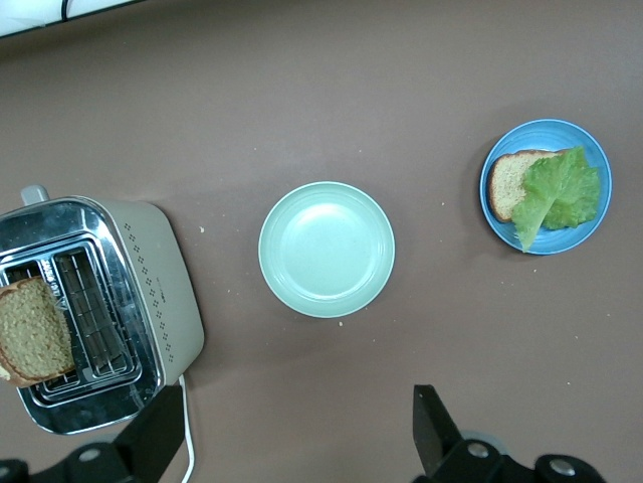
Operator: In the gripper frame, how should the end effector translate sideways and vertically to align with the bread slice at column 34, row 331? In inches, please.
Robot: 11.4 inches to the left / 1.8 inches down
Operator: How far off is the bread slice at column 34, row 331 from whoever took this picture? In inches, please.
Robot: 15.7 inches
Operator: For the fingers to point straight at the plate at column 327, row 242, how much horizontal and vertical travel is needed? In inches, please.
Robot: 0.5 inches to the right / 1.2 inches up
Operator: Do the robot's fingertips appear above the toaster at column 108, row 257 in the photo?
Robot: no
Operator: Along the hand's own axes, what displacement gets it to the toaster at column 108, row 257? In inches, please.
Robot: 8.6 inches to the left / 1.1 inches up / 9.6 inches forward
